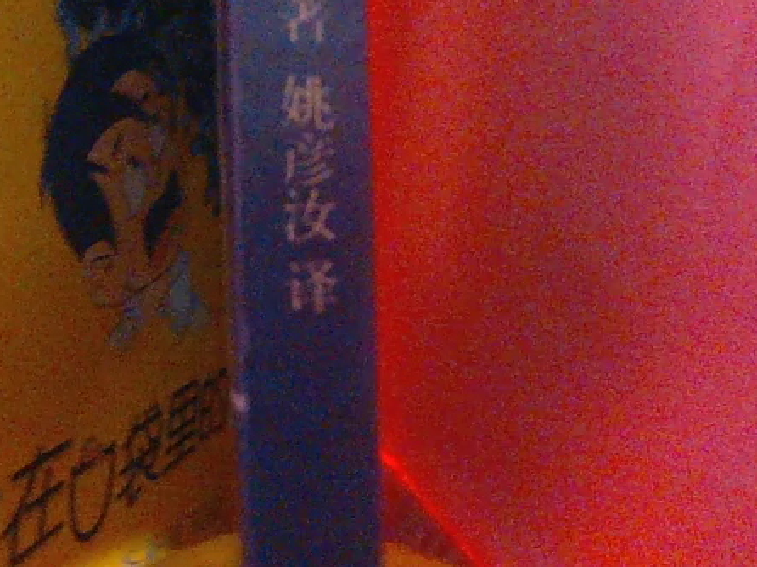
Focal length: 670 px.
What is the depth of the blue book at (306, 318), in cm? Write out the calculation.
Actual span ≈ 1.1 cm
Edge pixels: (235, 321), (374, 316)
Span in the image = √((374 - 235)² + (321 - 316)²) = 139 px
Distance = focal length × actual span / span in the image = 670 × 1.1 / 139 = 5.3 cm
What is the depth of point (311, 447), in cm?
5.4
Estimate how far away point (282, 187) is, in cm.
5.4
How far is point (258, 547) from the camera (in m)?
0.05
